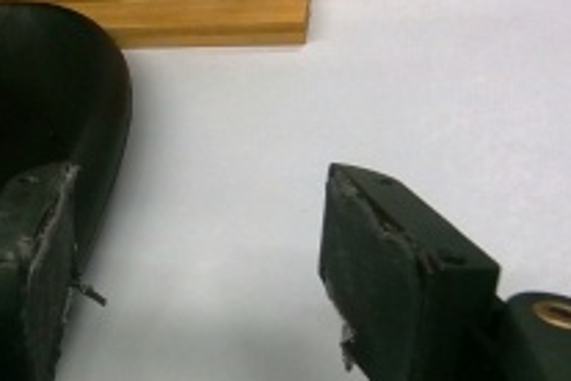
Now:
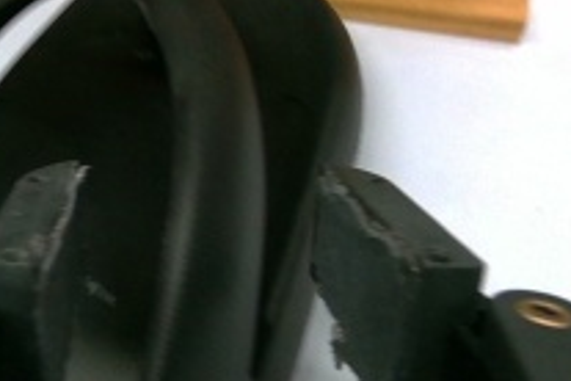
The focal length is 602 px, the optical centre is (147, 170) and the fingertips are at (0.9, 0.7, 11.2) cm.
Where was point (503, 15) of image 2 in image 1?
[285, 19]
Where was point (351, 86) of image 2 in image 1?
[115, 118]
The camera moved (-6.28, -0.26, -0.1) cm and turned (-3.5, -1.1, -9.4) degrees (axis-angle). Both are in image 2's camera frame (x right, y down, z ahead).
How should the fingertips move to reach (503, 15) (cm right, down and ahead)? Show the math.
Same point in image 1: (285, 19)
Lens distortion: small
Corrected for the turn = (285, 19) rotated by (3.5, 1.1, 9.4) degrees = (326, 5)
Shift in x = 326 - 503 = -177 px
Pixels from centre = 326 - 147 = 179 px
Depth = (focal length * move right - pixels from centre * move ahead) / shift = (602 * (-6.28) - 179 * (-0.1)) / (-177) = (-3780.56 - (-17.9)) / (-177) = -3762.66 / (-177) = 21.3 cm
Right of the camera = (x - centre x) * depth / focal length = (503 - 147) * 21.3 / 602 = 12.6 cm
Down from the camera = (y - centre y) * depth / focal length = (15 - 170) * 21.3 / 602 = -5.5 cm
From the fingertips = (right, down, depth) - fingertips = (12.6, -5.5, 21.3) - (0.9, 0.7, 11.2) = (11.7, -6.2, 10.1) cm
If I closed now, would that point be between the fingertips? no
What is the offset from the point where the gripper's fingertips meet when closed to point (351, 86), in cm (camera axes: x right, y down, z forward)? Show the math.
Same point in image 1: (115, 118)
Lens distortion: small
Corrected for the turn = (115, 118) rotated by (3.5, 1.1, 9.4) degrees = (138, 77)
Shift in x = 138 - 351 = -213 px
Pixels from centre = 138 - 147 = -9 px
Depth = (focal length * move right - pixels from centre * move ahead) / shift = (602 * (-6.28) - (-9) * (-0.1)) / (-213) = (-3780.56 - 0.9) / (-213) = -3781.46 / (-213) = 17.8 cm
Right of the camera = (x - centre x) * depth / focal length = (351 - 147) * 17.8 / 602 = 6.0 cm
Down from the camera = (y - centre y) * depth / focal length = (86 - 170) * 17.8 / 602 = -2.5 cm
From the fingertips = (right, down, depth) - fingertips = (6.0, -2.5, 17.8) - (0.9, 0.7, 11.2) = (5.1, -3.2, 6.6) cm
If I closed now, would that point be between the fingertips? no
